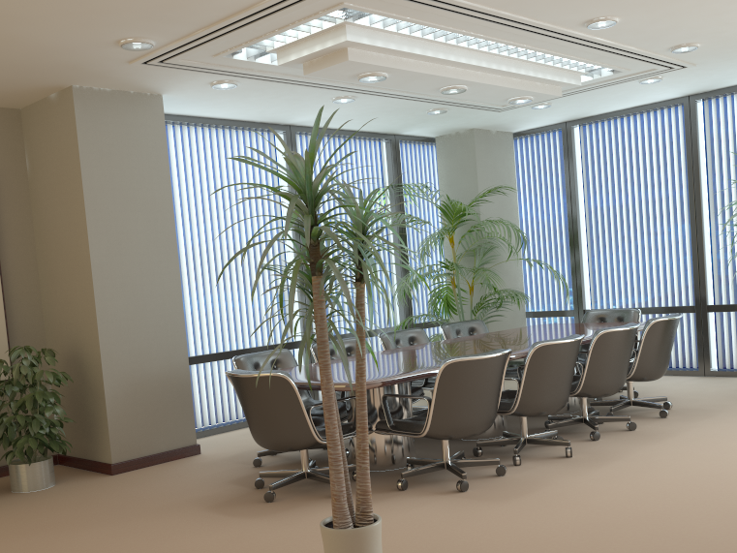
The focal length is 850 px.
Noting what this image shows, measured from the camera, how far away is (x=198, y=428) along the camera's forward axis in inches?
321

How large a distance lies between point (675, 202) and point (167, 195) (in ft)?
18.5

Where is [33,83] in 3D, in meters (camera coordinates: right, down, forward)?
(-2.52, -1.44, 6.56)

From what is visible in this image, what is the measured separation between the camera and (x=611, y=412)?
7189 mm

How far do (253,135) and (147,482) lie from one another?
3.96 m

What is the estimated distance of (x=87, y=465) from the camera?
6.94 m

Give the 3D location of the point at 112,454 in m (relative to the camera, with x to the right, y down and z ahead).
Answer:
(-2.02, 1.41, 6.70)

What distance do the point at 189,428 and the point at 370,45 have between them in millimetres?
3500

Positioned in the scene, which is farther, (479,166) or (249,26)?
(479,166)

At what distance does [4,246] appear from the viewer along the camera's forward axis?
23.5 ft

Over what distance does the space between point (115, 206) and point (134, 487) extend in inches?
87.7

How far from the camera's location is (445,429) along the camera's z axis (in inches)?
208

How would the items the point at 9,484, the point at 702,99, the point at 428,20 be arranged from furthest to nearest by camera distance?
the point at 702,99 → the point at 9,484 → the point at 428,20

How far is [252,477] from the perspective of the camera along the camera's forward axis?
6.17 meters

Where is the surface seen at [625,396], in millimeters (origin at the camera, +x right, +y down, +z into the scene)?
(2324, 1088, 7651)

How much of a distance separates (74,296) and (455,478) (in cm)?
344

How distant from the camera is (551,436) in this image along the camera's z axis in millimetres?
6358

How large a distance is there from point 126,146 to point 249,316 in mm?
2342

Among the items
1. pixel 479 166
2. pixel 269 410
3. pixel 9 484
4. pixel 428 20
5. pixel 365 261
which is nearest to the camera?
pixel 365 261

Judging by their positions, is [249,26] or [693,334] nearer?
[249,26]

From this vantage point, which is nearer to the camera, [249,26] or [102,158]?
[249,26]

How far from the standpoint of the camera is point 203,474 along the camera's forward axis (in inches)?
253

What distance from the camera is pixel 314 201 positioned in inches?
129
